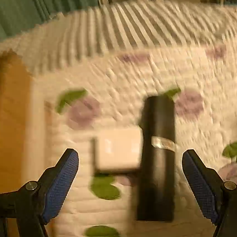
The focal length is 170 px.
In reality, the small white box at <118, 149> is 5.1 cm wide.
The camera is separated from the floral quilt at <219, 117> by 20.2 cm.
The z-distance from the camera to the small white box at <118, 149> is 17.9 cm.
